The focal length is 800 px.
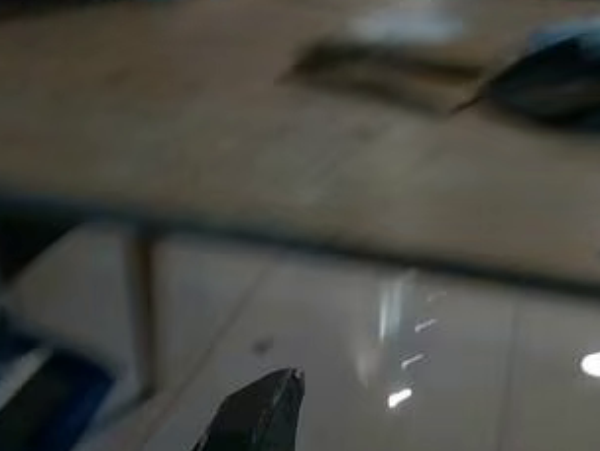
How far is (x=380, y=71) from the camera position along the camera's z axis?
0.569 m

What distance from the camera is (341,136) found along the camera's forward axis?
17.93 inches

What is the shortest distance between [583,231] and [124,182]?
8.60 inches

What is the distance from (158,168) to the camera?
16.56 inches

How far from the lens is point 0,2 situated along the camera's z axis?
79.3 cm

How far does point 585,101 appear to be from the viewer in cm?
47.7

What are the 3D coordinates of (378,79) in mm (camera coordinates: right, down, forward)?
(54, -99, 556)

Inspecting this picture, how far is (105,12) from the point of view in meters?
0.800

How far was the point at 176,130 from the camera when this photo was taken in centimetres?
47.4

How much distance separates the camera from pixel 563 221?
1.166 ft

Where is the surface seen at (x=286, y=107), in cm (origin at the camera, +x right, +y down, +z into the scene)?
(-0.8, -7.3, 50.8)

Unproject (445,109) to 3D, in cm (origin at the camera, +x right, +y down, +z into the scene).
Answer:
(8.9, -7.1, 49.1)

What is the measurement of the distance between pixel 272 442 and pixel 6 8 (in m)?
0.787

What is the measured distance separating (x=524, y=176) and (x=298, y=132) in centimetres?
13.4

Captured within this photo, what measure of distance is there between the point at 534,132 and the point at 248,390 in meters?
0.384

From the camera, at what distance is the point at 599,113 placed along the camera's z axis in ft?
1.539

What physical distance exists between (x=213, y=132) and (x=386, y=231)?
0.154 m
